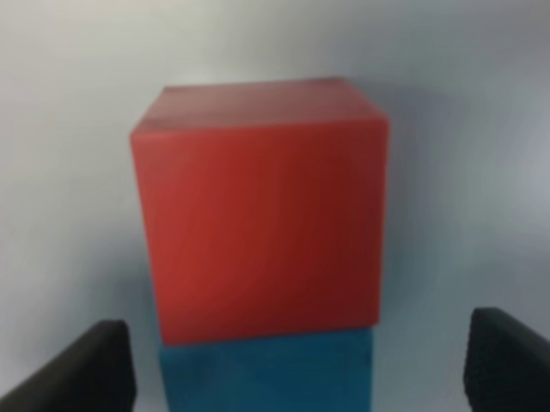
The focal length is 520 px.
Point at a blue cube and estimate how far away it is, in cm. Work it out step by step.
Location: (267, 373)
Opposite edges: (161, 370), (372, 370)
Size in pixels = 372 - 161 = 211 px
True size ≈ 4.0 cm
Depth = focal length × true size / size in pixels = 520 × 4.0 / 211 = 9.9 cm
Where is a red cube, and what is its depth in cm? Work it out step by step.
Location: (259, 207)
Opposite edges: (144, 218), (383, 196)
Size in pixels = √((383 - 144)² + (218 - 196)²) = 240 px
True size ≈ 4.0 cm
Depth = focal length × true size / size in pixels = 520 × 4.0 / 240 = 8.7 cm
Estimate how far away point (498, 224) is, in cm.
14.6
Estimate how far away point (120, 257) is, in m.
0.140
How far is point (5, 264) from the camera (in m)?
0.138
